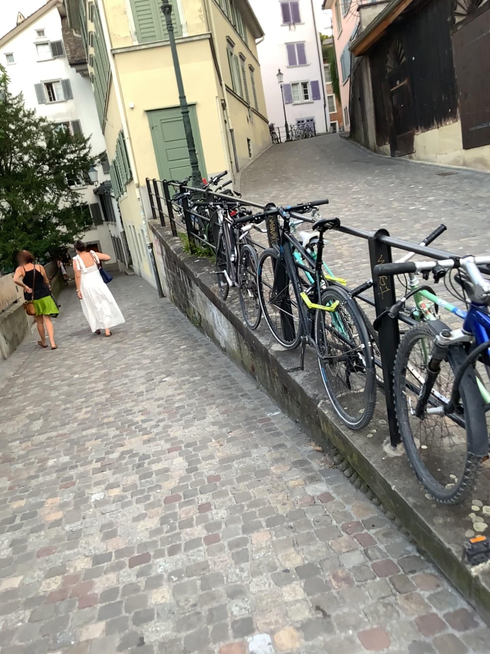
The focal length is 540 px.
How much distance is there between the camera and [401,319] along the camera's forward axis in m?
2.26

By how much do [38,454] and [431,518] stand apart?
3.05 metres

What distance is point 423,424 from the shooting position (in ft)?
7.58

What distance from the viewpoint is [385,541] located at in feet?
7.41

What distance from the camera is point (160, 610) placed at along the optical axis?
2.11 metres

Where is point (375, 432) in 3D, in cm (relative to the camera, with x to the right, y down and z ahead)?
(60, 49, 250)

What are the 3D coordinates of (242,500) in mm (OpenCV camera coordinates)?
(-18, 914, 2814)

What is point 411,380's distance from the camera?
2254 mm

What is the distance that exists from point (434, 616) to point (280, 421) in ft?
6.68

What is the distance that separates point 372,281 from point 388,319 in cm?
18

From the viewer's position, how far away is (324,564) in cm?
220

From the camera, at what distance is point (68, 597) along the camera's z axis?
2.31 m

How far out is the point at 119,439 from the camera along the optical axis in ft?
13.4

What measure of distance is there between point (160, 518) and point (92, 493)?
0.66 m

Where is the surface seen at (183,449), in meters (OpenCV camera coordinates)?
(-0.42, 0.84, 3.64)

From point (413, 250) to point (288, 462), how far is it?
1.77m

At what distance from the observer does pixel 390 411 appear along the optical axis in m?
2.36

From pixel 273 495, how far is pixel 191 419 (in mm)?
1510
